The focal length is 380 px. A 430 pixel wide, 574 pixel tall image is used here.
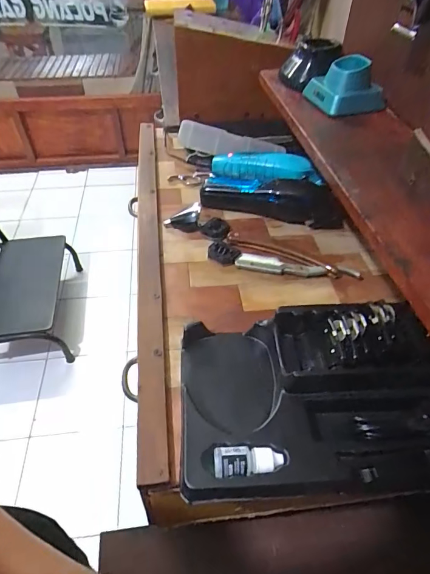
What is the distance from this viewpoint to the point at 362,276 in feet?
1.377

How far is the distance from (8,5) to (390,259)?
251.5 centimetres

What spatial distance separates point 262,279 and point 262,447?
0.625 feet

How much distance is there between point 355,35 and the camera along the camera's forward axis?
0.451m

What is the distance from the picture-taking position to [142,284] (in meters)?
0.384

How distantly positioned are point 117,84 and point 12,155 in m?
0.835

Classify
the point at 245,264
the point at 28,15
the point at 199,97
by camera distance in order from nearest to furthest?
the point at 245,264 → the point at 199,97 → the point at 28,15

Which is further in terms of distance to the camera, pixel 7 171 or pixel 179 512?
pixel 7 171

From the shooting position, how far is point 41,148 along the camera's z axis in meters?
2.436

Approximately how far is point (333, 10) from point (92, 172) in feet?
6.863

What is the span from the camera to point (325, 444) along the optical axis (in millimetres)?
272

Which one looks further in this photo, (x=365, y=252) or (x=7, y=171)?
(x=7, y=171)

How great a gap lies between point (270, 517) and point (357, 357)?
0.710 feet

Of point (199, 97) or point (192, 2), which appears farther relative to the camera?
point (192, 2)

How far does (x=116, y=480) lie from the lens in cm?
118.0

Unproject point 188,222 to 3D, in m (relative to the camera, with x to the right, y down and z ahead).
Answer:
(-0.032, -0.079, 0.461)

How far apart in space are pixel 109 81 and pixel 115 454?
2092mm

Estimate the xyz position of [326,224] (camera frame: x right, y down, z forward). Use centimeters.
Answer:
(14.0, -7.8, 47.5)

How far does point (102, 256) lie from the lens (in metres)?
1.862

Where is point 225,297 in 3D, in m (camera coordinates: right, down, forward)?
(0.011, 0.011, 0.395)

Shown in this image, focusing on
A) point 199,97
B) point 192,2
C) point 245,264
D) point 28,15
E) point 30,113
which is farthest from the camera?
point 30,113

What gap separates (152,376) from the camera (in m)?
0.314

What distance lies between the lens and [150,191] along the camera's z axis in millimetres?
501
